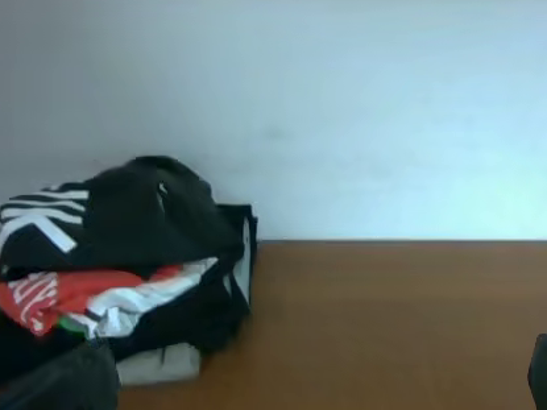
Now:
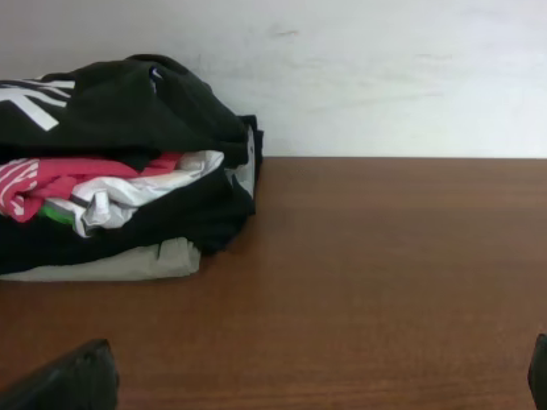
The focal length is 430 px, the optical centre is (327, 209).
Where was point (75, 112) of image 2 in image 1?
[90, 231]
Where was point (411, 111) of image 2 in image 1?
[398, 199]
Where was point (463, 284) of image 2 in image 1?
[444, 384]
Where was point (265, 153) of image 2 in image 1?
[260, 238]
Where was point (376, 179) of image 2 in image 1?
[366, 266]
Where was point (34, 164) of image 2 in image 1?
[53, 280]
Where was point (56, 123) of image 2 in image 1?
[73, 244]
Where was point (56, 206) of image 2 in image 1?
[71, 318]
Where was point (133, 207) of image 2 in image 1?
[140, 313]
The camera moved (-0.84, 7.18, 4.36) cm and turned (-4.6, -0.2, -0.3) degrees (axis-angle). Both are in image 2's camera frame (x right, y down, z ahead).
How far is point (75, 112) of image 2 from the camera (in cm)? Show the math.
In image 1: (90, 231)
Lens distortion: small
With the camera's turn undone = (90, 231) rotated by (4.6, 0.2, 0.3) degrees = (92, 195)
Shift in y = 195 − 112 = 83 px
Pixels from centre = 195 − 209 = -14 px
Depth = (focal length × move down − pixels from centre × move ahead) ÷ shift = (430 × 7.18 − (-14) × 4.36) ÷ 83 = (3087.4 − (-61.04)) ÷ 83 = 3148.44 ÷ 83 = 37.9 cm
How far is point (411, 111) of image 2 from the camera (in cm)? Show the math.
In image 1: (398, 199)
Lens distortion: small
With the camera's turn undone = (398, 199) rotated by (4.6, 0.2, 0.3) degrees = (400, 165)
Shift in y = 165 − 111 = 54 px
Pixels from centre = 165 − 209 = -44 px
Depth = (focal length × move down − pixels from centre × move ahead) ÷ shift = (430 × 7.18 − (-44) × 4.36) ÷ 54 = (3087.4 − (-191.84)) ÷ 54 = 3279.24 ÷ 54 = 60.7 cm
